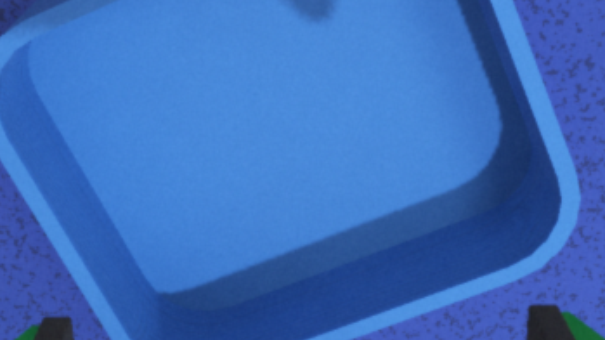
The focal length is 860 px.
Centering the tool tip on the point at (453, 23) calls for a sideways translation of 5.1 cm right.
Your fingertips get to the tray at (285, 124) if you move the hand 0.2 cm left, 0.1 cm up and 11.3 cm forward.
The forward offset of the point at (453, 23) from the gripper's fingertips along the gripper's axis is 11.1 cm.
The vertical component of the point at (453, 23)'s offset from the gripper axis, in the wrist image, is 3.6 cm up.
